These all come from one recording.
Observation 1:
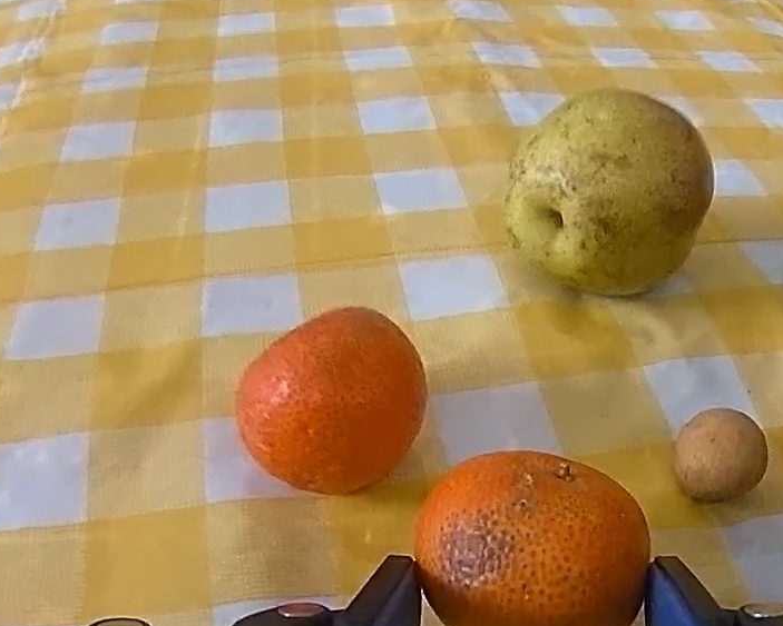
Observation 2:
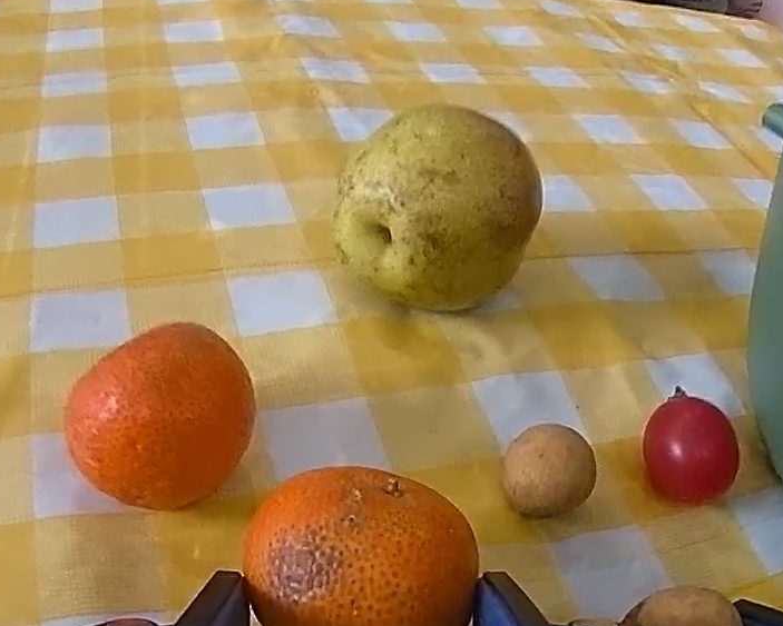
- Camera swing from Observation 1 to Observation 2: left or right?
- Right
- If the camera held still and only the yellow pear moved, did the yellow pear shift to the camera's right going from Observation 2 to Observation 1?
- Yes
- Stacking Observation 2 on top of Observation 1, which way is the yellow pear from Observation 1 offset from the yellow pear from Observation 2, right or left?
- Right
